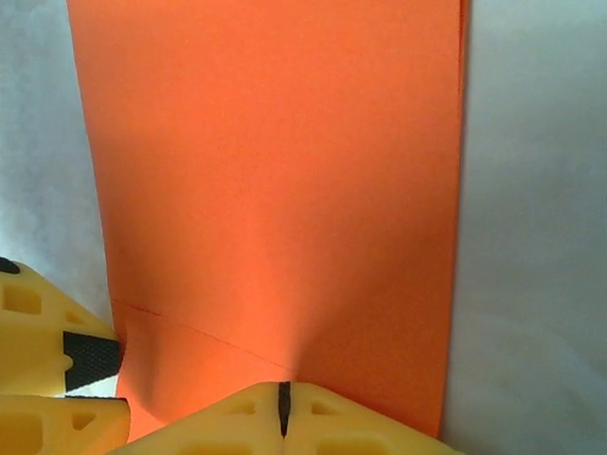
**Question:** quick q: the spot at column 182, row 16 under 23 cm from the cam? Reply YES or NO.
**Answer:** YES

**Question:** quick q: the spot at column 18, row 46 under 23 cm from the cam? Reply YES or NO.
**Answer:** YES

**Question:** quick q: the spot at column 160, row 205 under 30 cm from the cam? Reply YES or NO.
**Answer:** YES

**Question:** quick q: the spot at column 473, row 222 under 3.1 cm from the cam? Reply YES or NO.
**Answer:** NO

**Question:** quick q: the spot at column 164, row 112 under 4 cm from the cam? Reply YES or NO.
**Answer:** NO

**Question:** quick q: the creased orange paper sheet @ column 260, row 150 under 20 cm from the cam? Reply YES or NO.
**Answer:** YES

